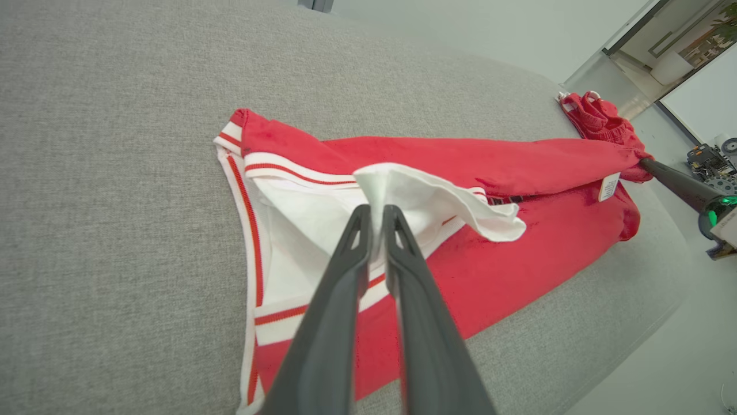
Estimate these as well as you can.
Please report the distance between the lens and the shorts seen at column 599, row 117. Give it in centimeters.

44.5 centimetres

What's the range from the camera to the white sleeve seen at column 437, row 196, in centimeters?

12.6 centimetres

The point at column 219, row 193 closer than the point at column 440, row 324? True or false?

False

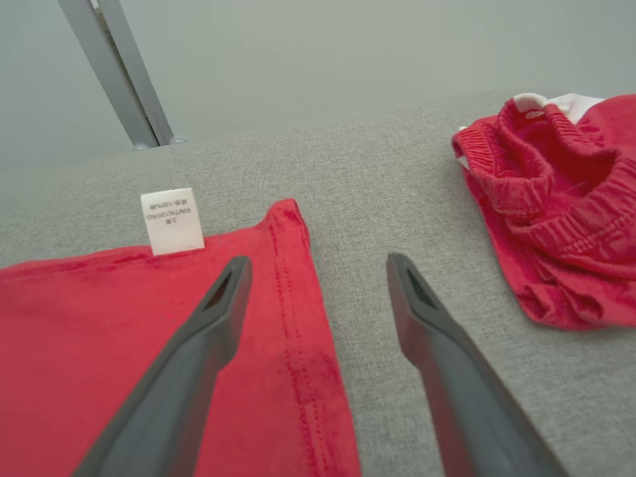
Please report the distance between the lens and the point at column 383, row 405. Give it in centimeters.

12.6 centimetres

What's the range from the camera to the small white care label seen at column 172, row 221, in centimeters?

17.1 centimetres

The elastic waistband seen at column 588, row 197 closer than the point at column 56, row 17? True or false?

True

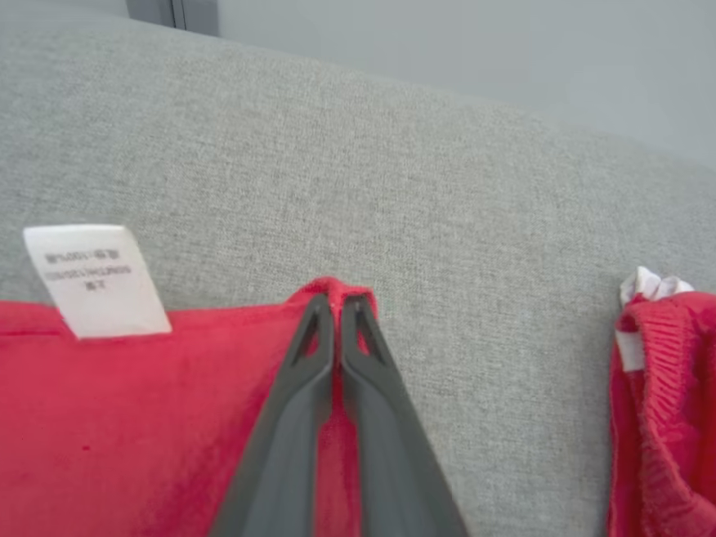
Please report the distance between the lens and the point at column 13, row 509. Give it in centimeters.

9.3 centimetres

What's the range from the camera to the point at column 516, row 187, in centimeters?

21.2 centimetres

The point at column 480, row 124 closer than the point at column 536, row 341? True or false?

False

